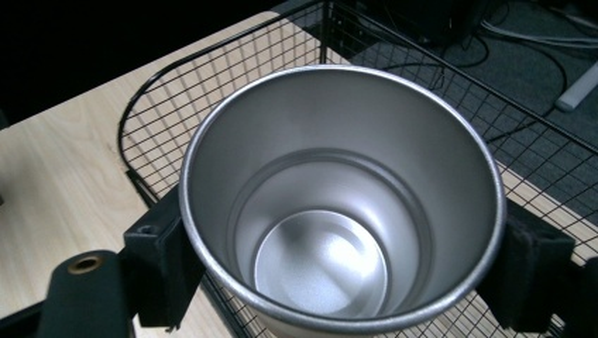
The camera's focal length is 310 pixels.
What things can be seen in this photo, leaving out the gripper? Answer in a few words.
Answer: Metal cup, black wire basket, wooden table, cables
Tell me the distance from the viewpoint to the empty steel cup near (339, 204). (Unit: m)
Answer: 0.128
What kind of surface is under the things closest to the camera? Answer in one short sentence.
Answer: They are above a table with a light wood-grain top.
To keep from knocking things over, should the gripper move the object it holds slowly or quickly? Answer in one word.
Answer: Slowly
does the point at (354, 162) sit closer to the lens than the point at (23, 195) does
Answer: Yes
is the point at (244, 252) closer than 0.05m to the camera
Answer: No
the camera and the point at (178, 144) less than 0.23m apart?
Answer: No
